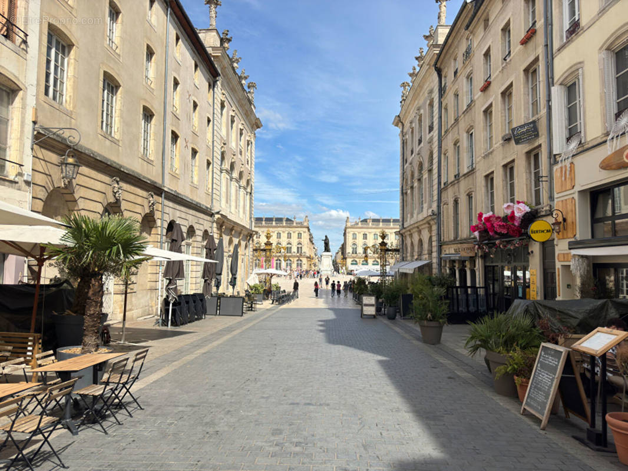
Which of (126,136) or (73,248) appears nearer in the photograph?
(73,248)

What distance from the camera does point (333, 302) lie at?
32062 millimetres

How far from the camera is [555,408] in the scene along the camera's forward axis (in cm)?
609

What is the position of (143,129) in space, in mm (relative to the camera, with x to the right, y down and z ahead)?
(-7247, -4518, 18594)

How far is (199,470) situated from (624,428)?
4323 millimetres

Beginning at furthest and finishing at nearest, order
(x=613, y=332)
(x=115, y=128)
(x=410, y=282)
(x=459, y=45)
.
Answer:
(x=459, y=45), (x=410, y=282), (x=115, y=128), (x=613, y=332)

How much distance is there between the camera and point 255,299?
24.1m

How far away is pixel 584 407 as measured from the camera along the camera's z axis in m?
5.47

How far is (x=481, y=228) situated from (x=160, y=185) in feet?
44.8

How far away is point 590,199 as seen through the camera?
1158 centimetres

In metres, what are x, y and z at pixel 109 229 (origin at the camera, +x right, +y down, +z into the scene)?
(-3.53, -0.10, 7.57)

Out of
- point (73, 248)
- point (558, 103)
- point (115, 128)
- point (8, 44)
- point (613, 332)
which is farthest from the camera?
point (115, 128)

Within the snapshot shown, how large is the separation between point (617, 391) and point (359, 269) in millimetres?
34638

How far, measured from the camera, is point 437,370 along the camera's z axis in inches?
353

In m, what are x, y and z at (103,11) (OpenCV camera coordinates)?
(-7.10, -7.58, 14.79)

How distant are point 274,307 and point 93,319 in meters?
19.5

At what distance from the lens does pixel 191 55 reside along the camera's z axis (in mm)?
24422

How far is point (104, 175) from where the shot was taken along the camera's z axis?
583 inches

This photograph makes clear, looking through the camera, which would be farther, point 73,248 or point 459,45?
point 459,45

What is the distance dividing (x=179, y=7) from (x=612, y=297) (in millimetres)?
21497

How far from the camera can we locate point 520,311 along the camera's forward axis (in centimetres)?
810

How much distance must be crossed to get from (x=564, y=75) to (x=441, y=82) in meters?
16.7

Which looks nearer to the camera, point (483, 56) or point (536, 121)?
point (536, 121)
